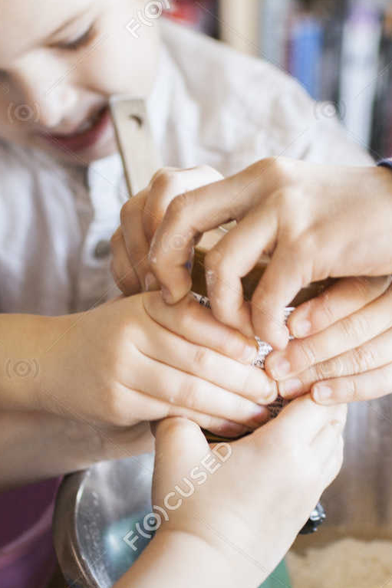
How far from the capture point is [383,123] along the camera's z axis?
2.29 metres

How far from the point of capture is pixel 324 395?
54cm

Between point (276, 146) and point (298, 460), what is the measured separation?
0.50 m

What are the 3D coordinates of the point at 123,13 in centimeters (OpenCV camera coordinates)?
(-6, -22, 78)

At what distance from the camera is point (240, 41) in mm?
2143

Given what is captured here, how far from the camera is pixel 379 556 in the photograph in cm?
71

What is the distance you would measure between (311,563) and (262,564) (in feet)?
0.80

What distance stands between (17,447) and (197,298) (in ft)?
0.69

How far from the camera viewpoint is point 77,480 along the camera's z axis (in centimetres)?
60

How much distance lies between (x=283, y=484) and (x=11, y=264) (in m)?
0.54

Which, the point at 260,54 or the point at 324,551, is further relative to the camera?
the point at 260,54

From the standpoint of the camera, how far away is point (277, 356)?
54 centimetres

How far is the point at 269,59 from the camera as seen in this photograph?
7.18 feet

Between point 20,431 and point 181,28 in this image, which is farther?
point 181,28

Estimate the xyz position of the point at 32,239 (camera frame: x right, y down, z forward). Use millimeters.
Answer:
(-161, -53, 965)

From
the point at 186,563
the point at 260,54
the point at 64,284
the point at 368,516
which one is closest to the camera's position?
the point at 186,563

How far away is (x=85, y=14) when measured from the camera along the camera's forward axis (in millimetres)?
744

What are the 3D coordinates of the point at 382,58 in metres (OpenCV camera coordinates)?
(0.43, -0.54, 2.21)

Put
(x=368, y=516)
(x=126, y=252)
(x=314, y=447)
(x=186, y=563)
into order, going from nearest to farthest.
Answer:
(x=186, y=563) < (x=314, y=447) < (x=126, y=252) < (x=368, y=516)

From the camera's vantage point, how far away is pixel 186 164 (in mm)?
955

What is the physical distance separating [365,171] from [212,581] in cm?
23

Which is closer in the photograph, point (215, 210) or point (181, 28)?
point (215, 210)

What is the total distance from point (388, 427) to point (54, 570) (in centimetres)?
28
